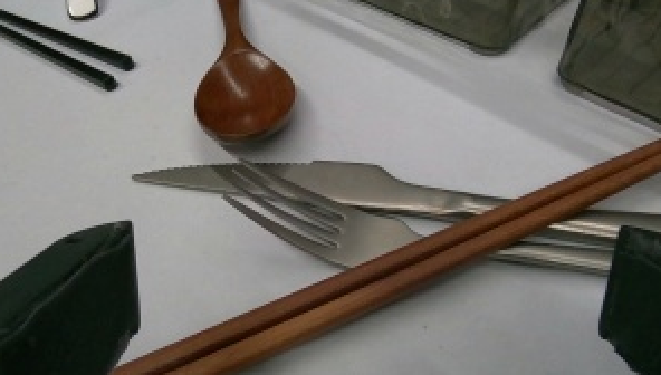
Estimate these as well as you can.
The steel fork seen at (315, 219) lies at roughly 16.6 cm from the camera.
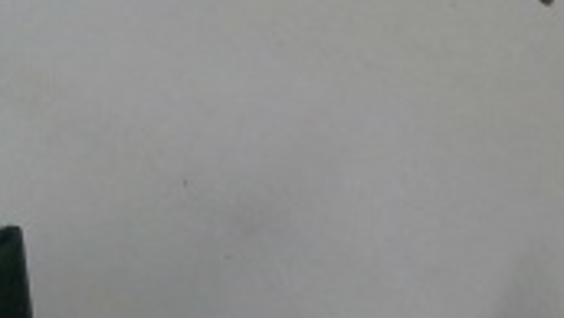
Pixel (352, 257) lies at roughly 14.3 cm from the camera.
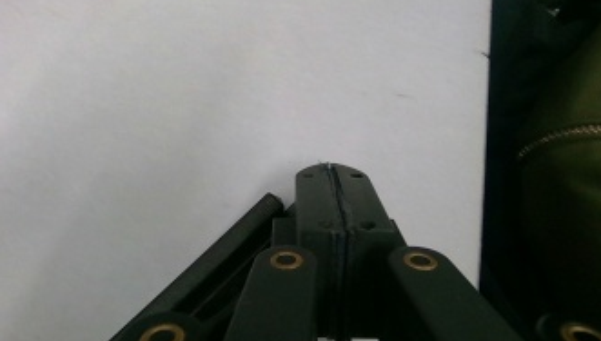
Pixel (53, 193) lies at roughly 10.2 cm from the camera.
